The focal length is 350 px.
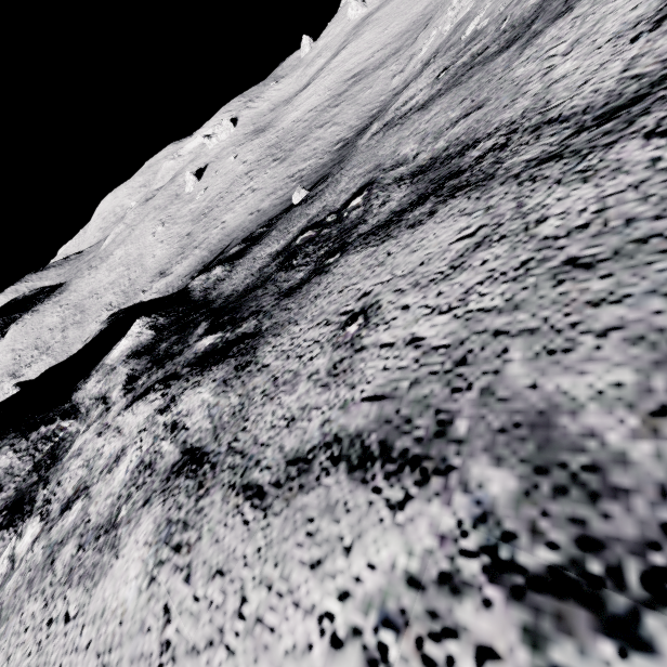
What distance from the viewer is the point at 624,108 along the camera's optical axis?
1.31m

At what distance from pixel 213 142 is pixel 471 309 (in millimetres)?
75330

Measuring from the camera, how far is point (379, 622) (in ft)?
2.27

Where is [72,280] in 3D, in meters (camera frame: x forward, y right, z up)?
(67.46, -50.81, 10.22)

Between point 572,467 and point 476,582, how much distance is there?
0.28 meters

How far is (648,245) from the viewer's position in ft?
2.82

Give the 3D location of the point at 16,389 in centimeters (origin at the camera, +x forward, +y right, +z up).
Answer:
(1453, -1325, -233)

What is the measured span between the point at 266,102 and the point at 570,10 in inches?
2942

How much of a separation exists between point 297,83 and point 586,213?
74122 mm

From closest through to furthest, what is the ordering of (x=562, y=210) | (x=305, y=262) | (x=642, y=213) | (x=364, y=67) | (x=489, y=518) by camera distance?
(x=489, y=518), (x=642, y=213), (x=562, y=210), (x=305, y=262), (x=364, y=67)

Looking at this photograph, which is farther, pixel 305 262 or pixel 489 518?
pixel 305 262

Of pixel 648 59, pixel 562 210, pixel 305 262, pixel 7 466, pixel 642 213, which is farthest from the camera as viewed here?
pixel 7 466

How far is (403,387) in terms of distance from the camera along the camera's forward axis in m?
1.07

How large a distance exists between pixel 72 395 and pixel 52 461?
1112 millimetres

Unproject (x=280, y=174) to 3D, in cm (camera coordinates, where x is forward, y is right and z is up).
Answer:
(3386, -513, 1550)

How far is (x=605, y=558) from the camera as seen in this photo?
0.54 m

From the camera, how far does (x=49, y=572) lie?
175 centimetres

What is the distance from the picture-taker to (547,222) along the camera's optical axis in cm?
114

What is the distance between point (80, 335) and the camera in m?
47.3

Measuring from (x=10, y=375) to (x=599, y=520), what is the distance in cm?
7342

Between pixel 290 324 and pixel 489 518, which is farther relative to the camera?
pixel 290 324

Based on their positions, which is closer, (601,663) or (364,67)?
(601,663)

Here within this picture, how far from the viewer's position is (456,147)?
227cm
